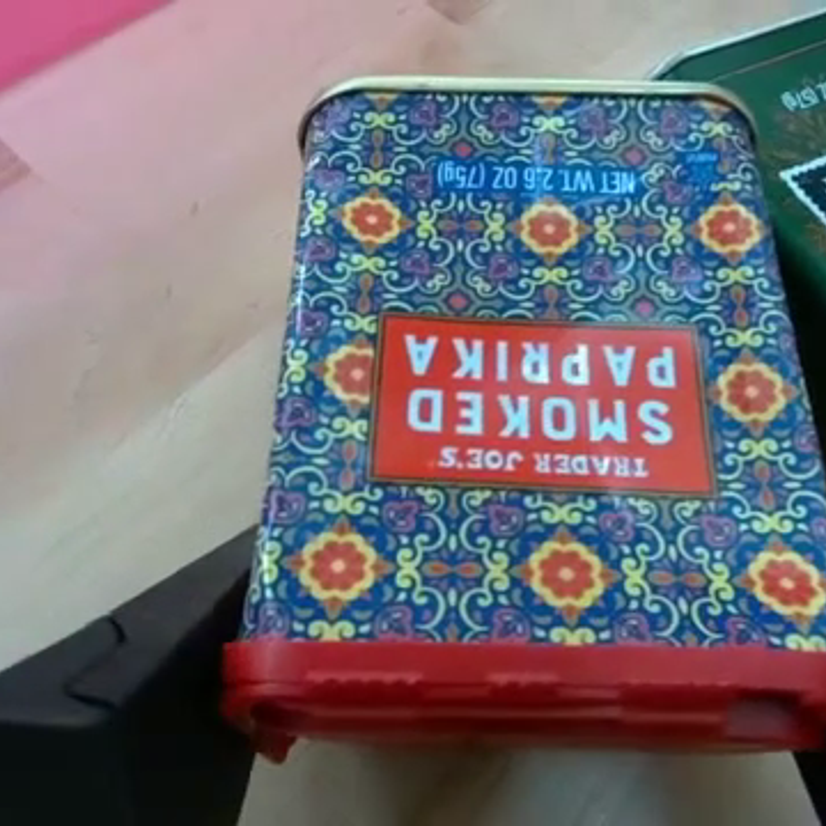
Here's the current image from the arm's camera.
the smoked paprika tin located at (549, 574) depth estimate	7.2 centimetres
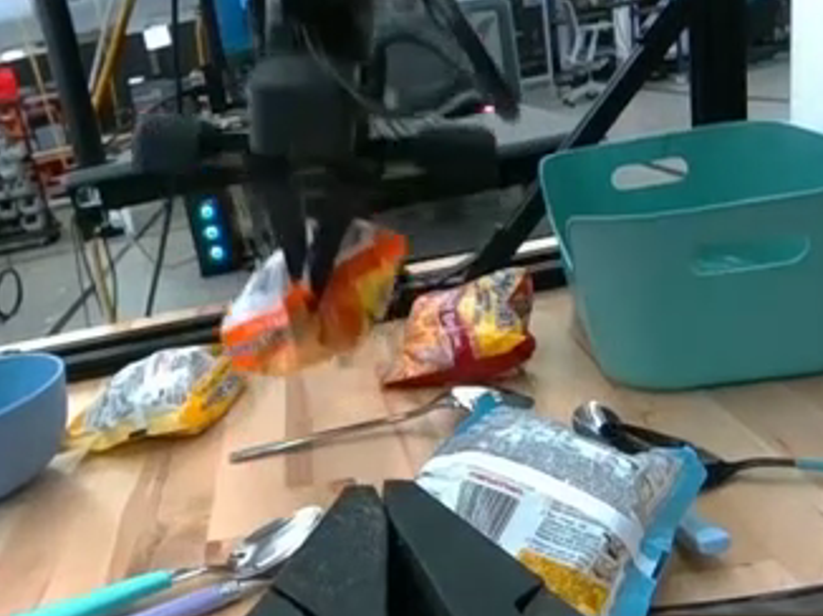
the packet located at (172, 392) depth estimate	57.7 centimetres
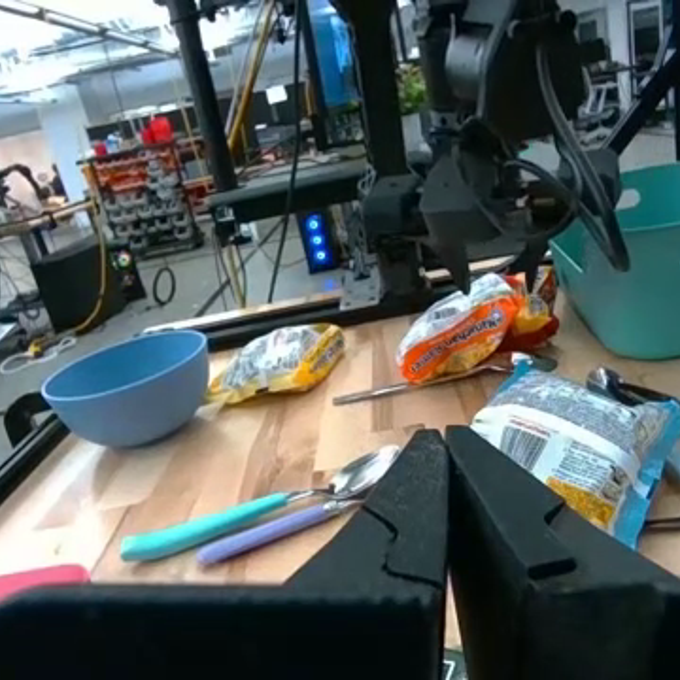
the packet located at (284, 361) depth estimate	57.5 centimetres
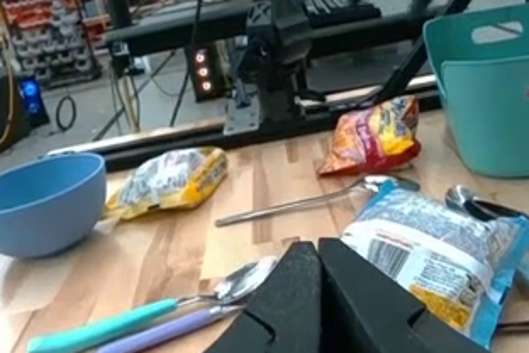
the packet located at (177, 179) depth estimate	57.7 centimetres
